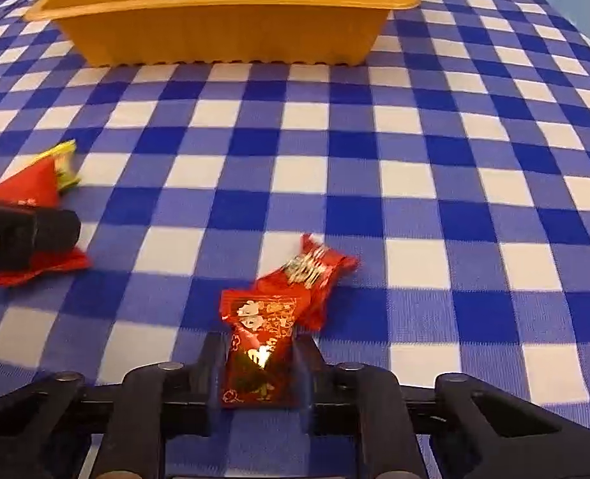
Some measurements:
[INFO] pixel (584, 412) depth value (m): 0.16
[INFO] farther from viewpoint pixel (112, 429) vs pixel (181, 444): pixel (181, 444)
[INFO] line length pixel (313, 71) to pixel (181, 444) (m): 0.26
